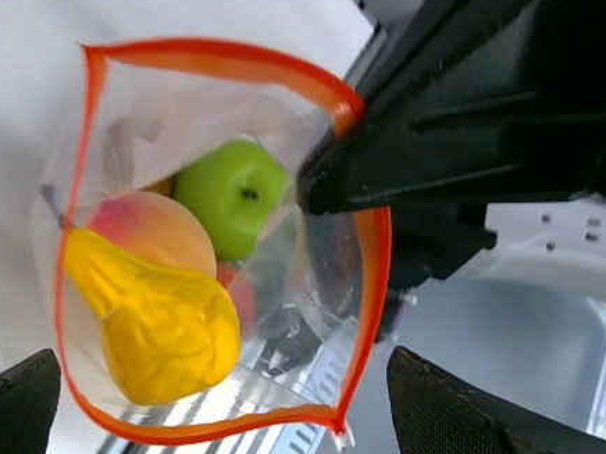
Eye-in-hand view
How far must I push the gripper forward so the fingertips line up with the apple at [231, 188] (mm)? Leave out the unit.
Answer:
182
